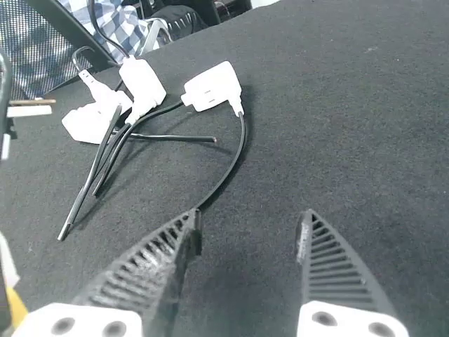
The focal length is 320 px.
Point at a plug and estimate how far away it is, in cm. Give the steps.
Pixel: (215, 86)
Edges: (194, 107), (239, 84)
Apparent span = sqrt((239 - 194)**2 + (107 - 84)**2) = 51 px
Physical span ~ 4.9 cm
Depth = focal length * physical span / apparent span = 320 * 4.9 / 51 = 30.7 cm
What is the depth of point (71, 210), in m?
0.29
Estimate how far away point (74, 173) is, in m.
0.32
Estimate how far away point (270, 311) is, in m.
0.18
